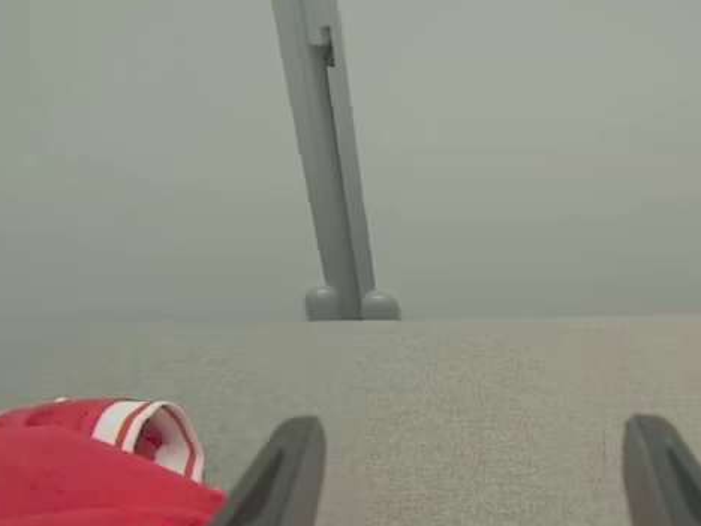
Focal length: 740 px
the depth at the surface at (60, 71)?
About 78.7 cm from the camera.
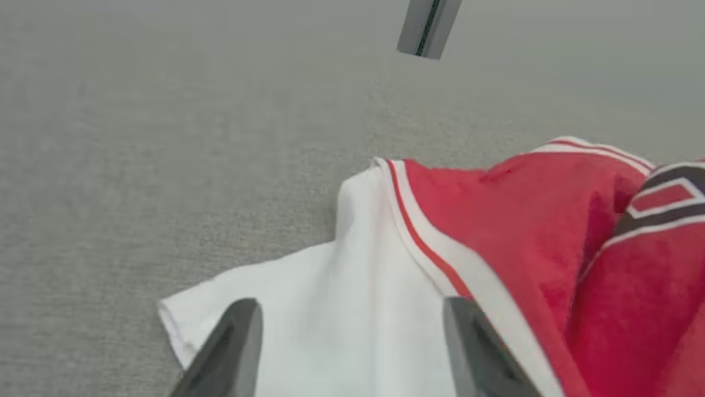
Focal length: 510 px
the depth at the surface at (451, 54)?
About 73.1 cm from the camera.
